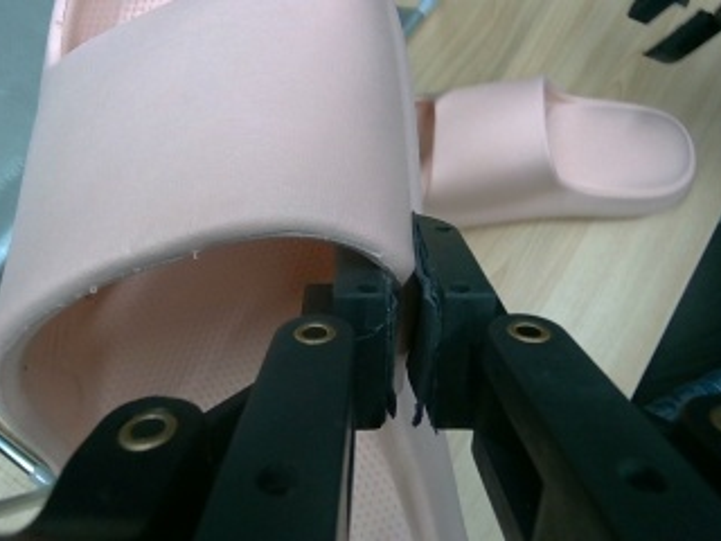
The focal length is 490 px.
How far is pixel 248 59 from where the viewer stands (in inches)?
4.30

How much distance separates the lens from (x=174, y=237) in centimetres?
8.9

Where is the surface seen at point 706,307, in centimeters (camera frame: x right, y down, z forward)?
(31.0, 3.3, 43.7)

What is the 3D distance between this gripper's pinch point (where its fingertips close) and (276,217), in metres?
0.027

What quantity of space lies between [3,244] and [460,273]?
0.386m

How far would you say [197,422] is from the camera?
0.062 meters

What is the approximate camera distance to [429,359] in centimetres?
8.9

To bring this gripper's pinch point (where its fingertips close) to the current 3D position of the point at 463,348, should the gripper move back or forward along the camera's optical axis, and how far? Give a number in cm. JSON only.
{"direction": "back", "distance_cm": 2.2}

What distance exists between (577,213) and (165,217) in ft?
1.118

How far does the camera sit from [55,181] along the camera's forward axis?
10.4 centimetres

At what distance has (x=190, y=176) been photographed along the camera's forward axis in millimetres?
94

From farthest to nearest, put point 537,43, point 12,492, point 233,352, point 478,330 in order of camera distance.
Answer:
point 537,43 > point 12,492 > point 233,352 > point 478,330

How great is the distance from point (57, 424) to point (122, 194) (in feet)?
0.243

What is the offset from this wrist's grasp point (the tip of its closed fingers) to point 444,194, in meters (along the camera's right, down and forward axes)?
(0.053, -0.046, 0.223)

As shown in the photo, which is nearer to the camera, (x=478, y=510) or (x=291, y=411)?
(x=291, y=411)

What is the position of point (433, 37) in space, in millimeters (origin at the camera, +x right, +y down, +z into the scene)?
(62, -199, 416)

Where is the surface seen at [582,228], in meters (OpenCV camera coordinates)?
(0.170, -0.032, 0.374)

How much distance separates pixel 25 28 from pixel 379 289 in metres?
0.462

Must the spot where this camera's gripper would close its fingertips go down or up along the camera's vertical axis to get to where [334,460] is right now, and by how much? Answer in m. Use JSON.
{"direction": "down", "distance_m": 0.026}

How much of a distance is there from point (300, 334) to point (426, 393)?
1.10 inches

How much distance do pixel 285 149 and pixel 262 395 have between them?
52 mm

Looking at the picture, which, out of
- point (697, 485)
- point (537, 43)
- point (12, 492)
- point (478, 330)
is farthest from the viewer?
point (537, 43)

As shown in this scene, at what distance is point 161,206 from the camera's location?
92mm

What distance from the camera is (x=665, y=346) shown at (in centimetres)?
42.7

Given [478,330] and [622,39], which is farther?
[622,39]

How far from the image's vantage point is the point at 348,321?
8.7cm

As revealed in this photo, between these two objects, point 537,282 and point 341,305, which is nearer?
point 341,305
